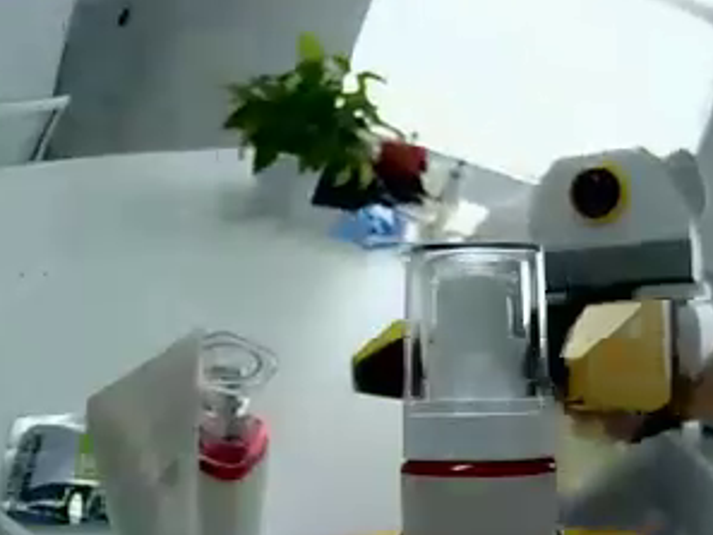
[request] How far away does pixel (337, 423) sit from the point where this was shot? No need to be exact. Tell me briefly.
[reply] Roughly 0.4 meters.
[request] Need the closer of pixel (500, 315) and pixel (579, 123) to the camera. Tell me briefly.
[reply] Closer: pixel (500, 315)
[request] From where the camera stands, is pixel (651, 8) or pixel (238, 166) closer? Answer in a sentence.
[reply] That's pixel (238, 166).
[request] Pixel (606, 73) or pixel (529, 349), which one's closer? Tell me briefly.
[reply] Should be pixel (529, 349).
